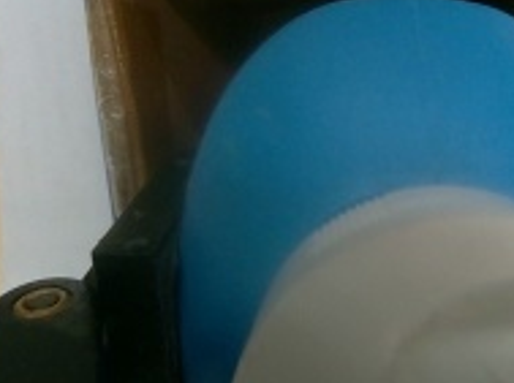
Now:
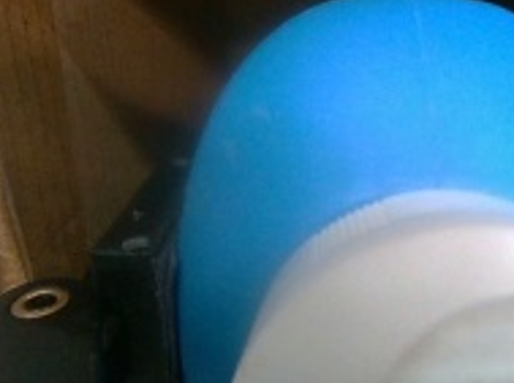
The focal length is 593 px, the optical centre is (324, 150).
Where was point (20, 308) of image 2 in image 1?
on the gripper
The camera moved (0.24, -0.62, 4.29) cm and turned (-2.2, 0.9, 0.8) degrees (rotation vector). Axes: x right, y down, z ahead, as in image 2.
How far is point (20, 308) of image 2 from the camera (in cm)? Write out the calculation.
Match in image 1: it moves with the camera, so can't triangulate
Depth ~ 7.0 cm
